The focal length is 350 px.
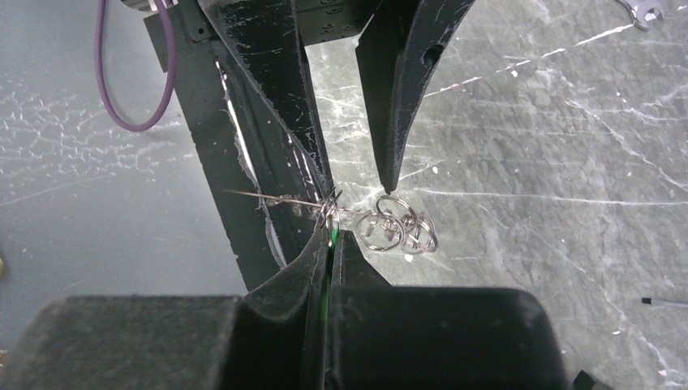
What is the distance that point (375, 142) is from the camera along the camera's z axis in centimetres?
17.0

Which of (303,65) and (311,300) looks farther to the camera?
(303,65)

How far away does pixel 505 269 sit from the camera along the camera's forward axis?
41.2cm

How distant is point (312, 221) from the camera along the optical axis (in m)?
0.412

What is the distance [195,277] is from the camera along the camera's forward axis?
0.415 meters

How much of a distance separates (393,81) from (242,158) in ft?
1.025

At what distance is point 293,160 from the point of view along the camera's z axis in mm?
408

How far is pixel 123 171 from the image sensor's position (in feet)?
1.347

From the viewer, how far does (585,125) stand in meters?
0.403

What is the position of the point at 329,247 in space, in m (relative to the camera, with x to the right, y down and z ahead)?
(-0.007, 0.018, 0.119)

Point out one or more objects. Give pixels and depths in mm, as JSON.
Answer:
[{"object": "green key", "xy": [333, 239], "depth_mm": 128}]

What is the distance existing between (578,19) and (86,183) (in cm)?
60.1

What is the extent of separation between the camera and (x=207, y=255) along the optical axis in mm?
413

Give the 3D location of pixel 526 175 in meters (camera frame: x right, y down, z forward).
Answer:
(0.204, -0.020, 0.406)

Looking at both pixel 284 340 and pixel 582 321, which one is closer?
pixel 284 340

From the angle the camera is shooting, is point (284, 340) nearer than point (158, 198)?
Yes

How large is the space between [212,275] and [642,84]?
545 mm

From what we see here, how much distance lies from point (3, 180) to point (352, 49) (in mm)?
441
